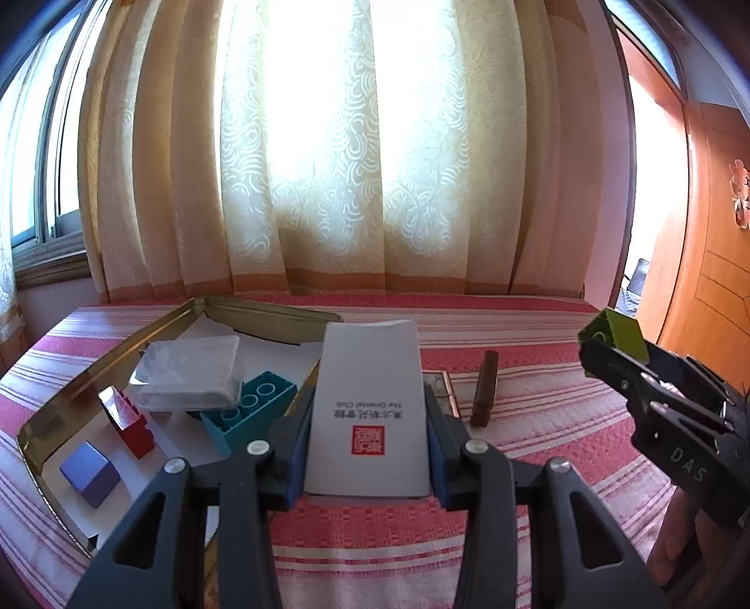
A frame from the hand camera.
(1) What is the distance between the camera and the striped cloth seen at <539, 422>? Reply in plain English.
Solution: That's 22.2 cm.
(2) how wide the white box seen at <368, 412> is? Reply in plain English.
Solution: Somewhere near 4.0 cm.
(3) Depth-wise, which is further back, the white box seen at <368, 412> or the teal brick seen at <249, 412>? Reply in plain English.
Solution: It would be the teal brick.
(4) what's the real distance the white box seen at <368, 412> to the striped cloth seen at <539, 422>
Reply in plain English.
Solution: It comes to 21.5 cm.
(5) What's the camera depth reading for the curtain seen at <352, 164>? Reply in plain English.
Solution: Close to 36.7 cm.
